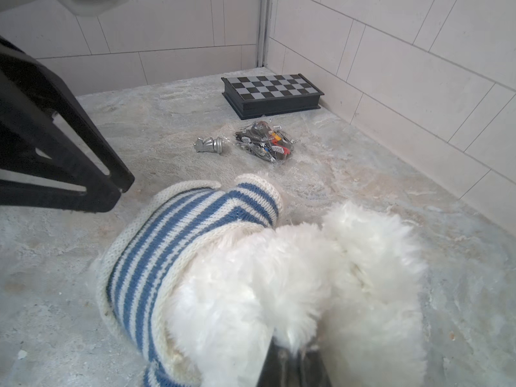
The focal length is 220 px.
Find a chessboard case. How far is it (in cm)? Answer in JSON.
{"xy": [259, 95], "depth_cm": 53.1}
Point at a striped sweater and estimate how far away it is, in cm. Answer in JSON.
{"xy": [193, 213], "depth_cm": 14.9}
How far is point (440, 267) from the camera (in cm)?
36.5
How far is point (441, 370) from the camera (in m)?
0.269
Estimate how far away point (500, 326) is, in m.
0.320
